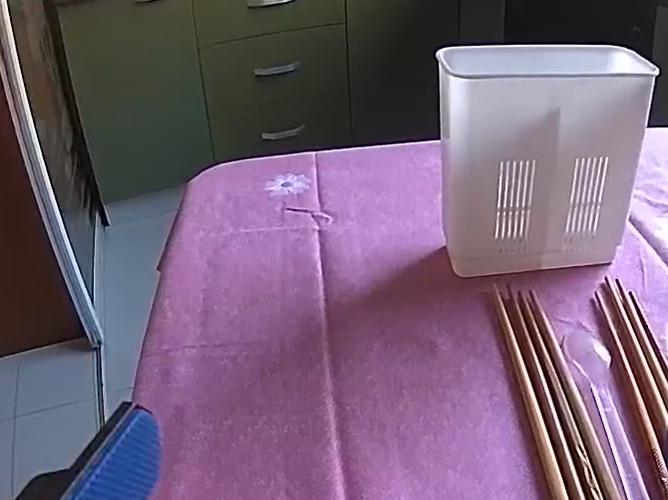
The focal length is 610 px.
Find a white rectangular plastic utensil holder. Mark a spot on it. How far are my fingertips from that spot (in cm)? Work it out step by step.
Where the fingertips would meet: at (410, 400), depth ≈ 13.1 cm
White rectangular plastic utensil holder: at (543, 127), depth ≈ 38.5 cm
Forward = object depth - fingertip depth = 38.5 - 13.1 = 25.4 cm
Right of the fingertips ≈ 8.6 cm
Down from the fingertips ≈ -10.7 cm
Distance = √(forward² + right² + down²) = √(25.4² + 8.6² + (-10.7)²) = 28.9 cm
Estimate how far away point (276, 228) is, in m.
0.513
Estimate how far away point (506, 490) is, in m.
0.300
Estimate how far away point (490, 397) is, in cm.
35.6
